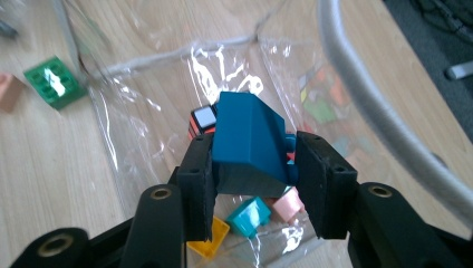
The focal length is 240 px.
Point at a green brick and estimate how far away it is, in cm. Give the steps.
Pixel: (49, 77)
Opposite edges: (40, 94), (69, 71)
Size in the image = sqrt((69 - 40)**2 + (94 - 71)**2) = 37 px
Actual size ~ 3.1 cm
Depth = focal length * actual size / size in the image = 240 * 3.1 / 37 = 20.1 cm
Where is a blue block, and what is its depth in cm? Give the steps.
Pixel: (249, 217)
Opposite edges: (235, 232), (264, 203)
Size in the image = sqrt((264 - 235)**2 + (232 - 203)**2) = 41 px
Actual size ~ 3.4 cm
Depth = focal length * actual size / size in the image = 240 * 3.4 / 41 = 19.9 cm
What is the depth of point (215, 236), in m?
0.210
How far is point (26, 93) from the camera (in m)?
0.227
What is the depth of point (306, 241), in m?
0.242
